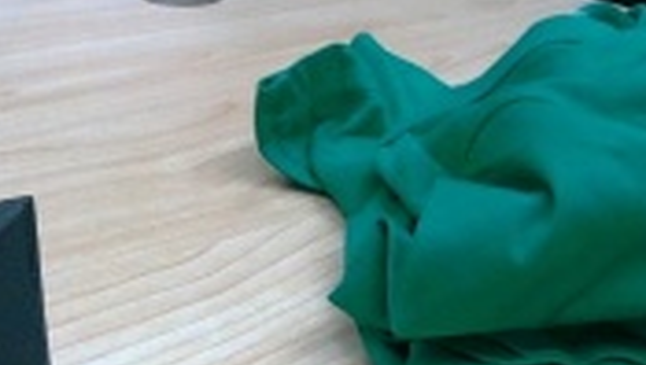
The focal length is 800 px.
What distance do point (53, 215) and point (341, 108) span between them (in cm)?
11.2

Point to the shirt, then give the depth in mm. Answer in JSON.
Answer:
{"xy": [555, 223], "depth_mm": 159}

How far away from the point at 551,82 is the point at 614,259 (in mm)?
43

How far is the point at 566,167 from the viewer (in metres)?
0.16

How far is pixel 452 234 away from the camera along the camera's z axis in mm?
163

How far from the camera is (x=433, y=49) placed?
419 millimetres

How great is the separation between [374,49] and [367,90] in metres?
0.04

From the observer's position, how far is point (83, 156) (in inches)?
11.44

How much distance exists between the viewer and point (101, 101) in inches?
13.29

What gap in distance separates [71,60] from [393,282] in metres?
0.26

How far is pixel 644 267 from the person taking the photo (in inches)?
6.79

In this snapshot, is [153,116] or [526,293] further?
[153,116]

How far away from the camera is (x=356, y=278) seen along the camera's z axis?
0.624ft

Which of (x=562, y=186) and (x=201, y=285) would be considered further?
(x=201, y=285)

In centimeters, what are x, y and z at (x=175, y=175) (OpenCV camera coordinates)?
(-5.2, -0.3, 28.2)

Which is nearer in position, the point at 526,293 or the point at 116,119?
the point at 526,293

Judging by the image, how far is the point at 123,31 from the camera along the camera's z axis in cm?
42.4

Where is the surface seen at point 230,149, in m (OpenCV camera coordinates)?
(-0.035, -0.013, 0.302)
